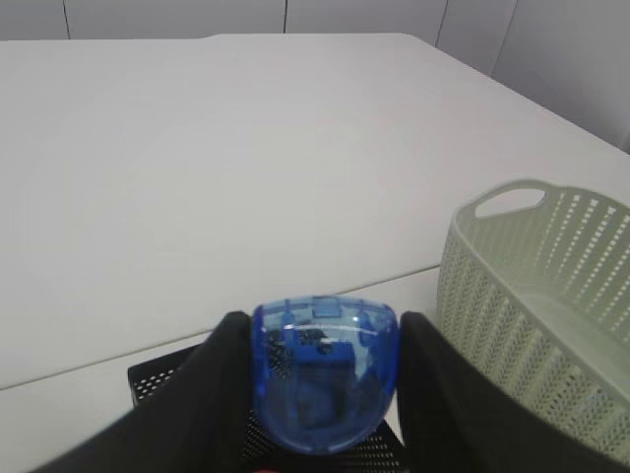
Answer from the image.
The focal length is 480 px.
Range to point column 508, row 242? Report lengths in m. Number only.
0.355
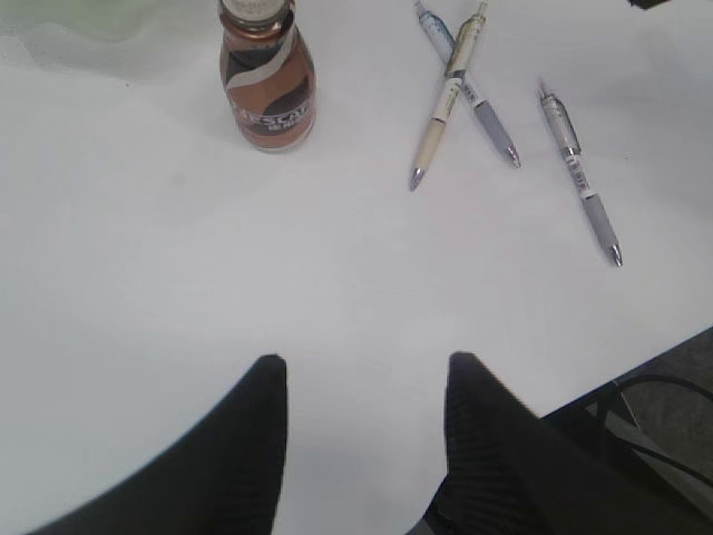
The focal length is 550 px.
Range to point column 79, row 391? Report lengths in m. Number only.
0.370
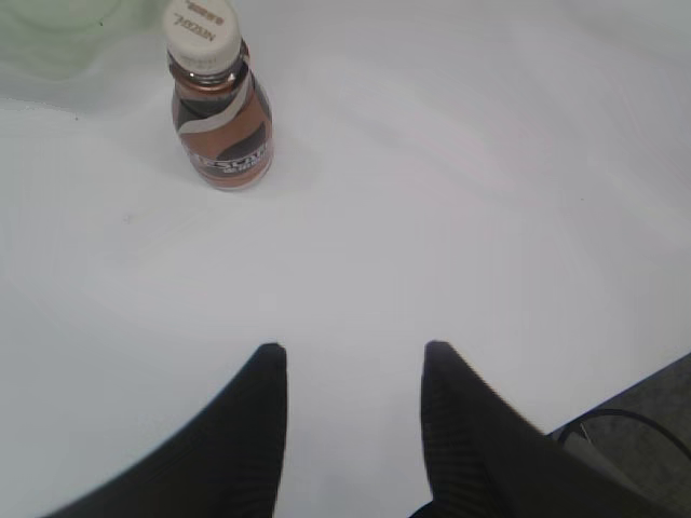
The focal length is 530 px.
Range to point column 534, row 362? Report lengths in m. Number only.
0.388
